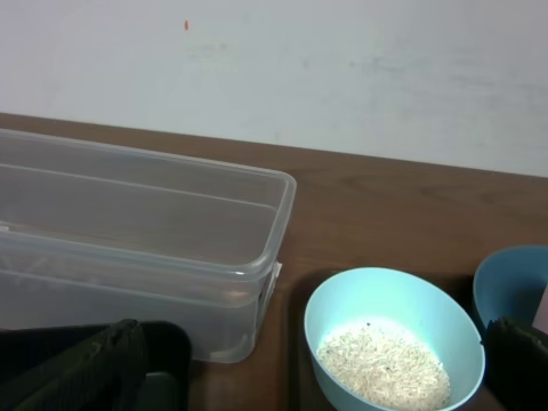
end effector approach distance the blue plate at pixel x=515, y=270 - 216 mm.
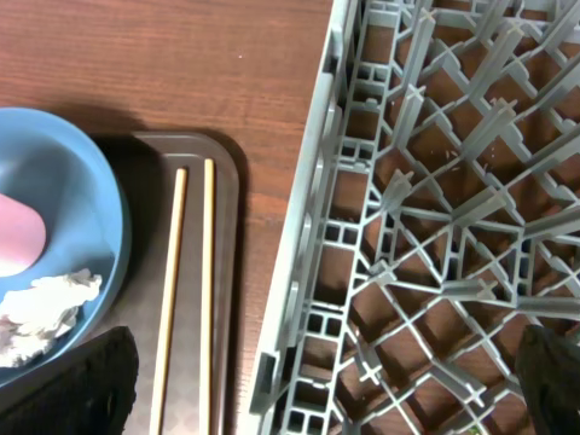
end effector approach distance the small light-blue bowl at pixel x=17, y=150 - 235 mm.
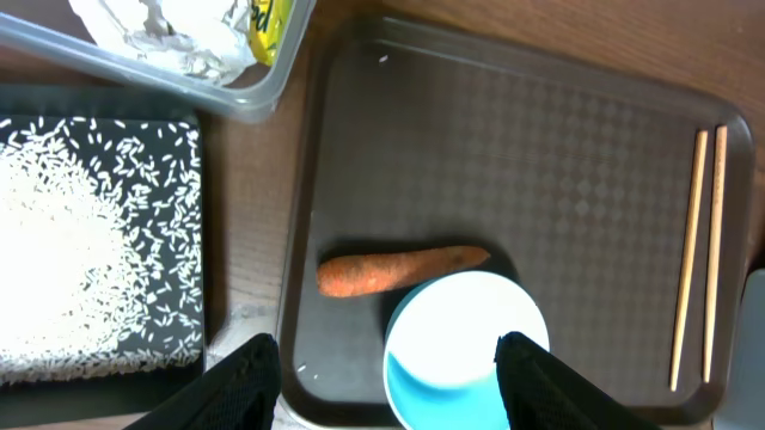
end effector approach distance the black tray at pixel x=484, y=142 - 235 mm.
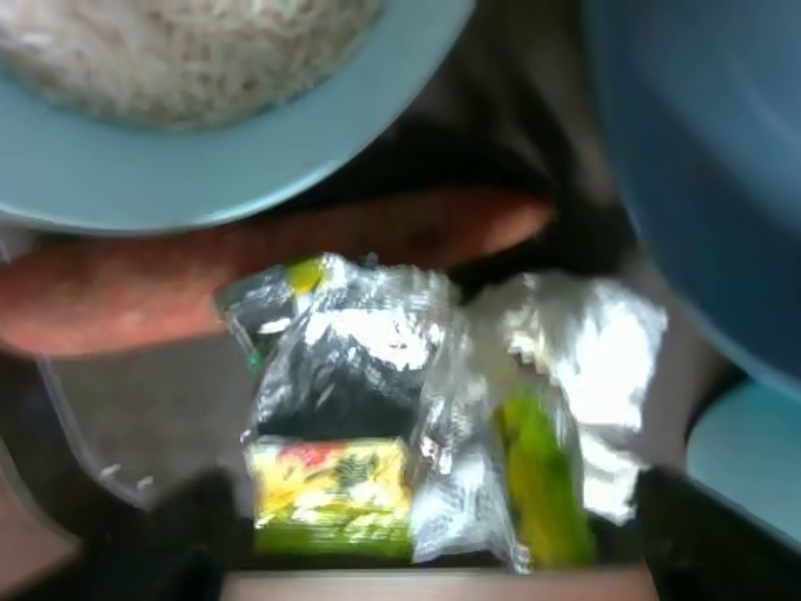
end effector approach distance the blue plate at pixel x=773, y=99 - 64 mm.
